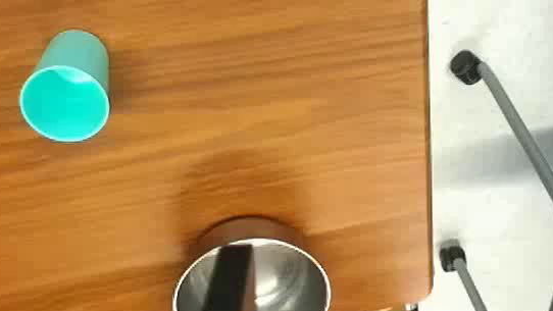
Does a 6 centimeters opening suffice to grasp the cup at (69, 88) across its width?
Yes.
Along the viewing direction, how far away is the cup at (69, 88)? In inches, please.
Approximately 16.6 inches.
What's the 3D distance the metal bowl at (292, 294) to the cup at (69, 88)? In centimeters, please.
Approximately 26.0 centimeters.
